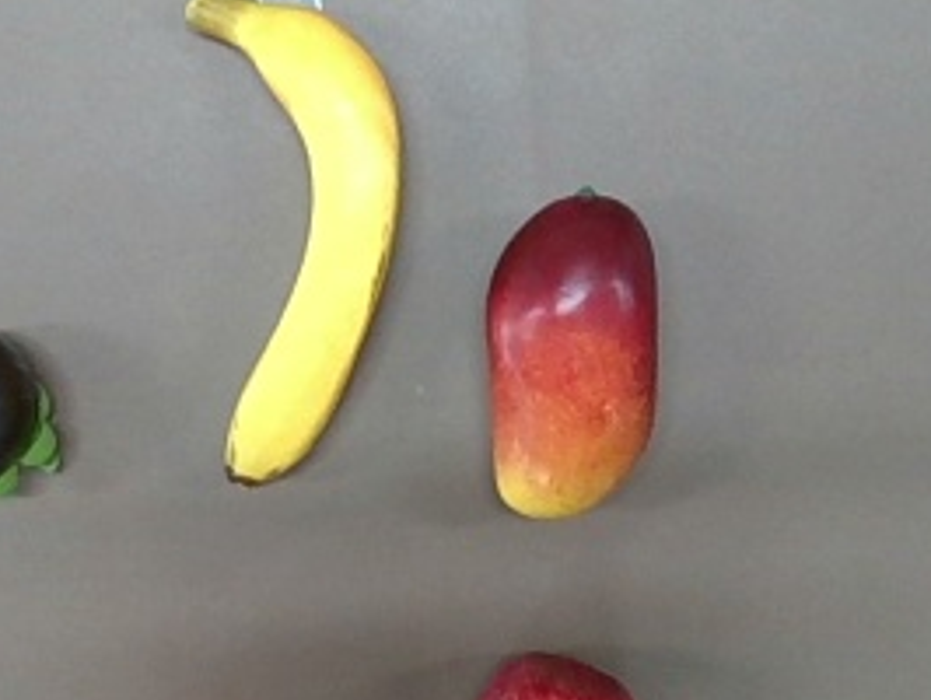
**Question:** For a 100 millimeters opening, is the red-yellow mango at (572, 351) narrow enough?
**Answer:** Yes.

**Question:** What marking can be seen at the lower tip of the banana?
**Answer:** A dark brown or black spot

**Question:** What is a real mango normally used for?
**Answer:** It is normally eaten as a fruit or made into juice and desserts.

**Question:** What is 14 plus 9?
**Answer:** 23

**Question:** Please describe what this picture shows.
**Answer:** Several fruits lie spread out on a plain grey-brown surface, with a banana and a mango fully or mostly in view and a dark item with green leafy parts and a red one cut off at the edges.

